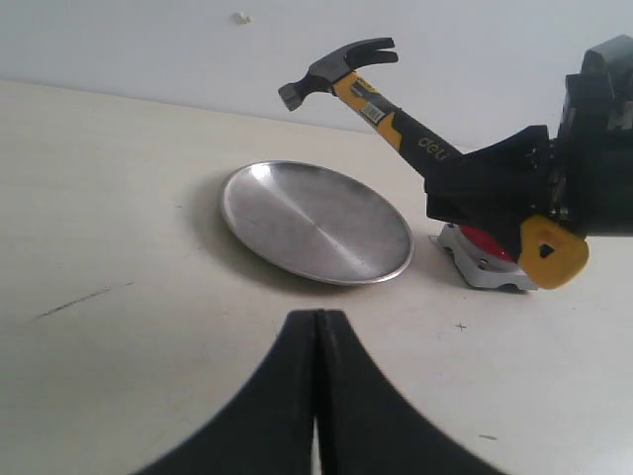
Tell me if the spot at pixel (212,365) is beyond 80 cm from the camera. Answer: no
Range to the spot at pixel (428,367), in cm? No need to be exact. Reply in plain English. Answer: That's 38 cm.
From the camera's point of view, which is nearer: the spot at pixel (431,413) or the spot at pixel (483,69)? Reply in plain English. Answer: The spot at pixel (431,413) is closer to the camera.
